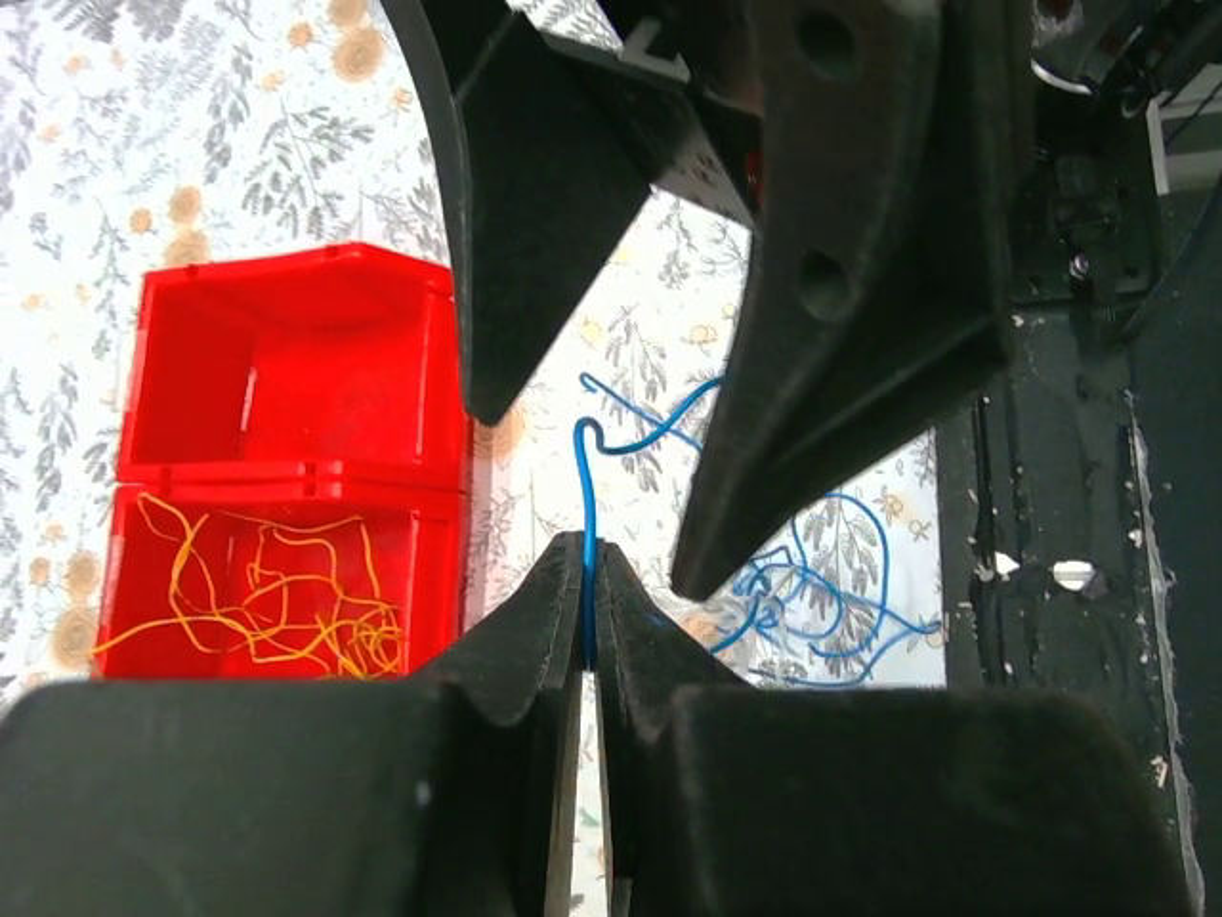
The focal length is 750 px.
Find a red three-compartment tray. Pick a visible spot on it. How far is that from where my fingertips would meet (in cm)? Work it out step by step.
Where the fingertips would meet: pixel (589, 556), depth ≈ 14.9 cm
Red three-compartment tray: pixel (294, 402), depth ≈ 46.1 cm
Forward = object depth − fingertip depth = 46.1 − 14.9 = 31.2 cm
Right of the fingertips ≈ -18.5 cm
Down from the fingertips ≈ -5.7 cm
Distance = √(forward² + right² + down²) = √(31.2² + (-18.5)² + (-5.7)²) = 36.7 cm
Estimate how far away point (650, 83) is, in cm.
14.7
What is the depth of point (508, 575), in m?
0.408
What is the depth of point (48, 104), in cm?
57.5
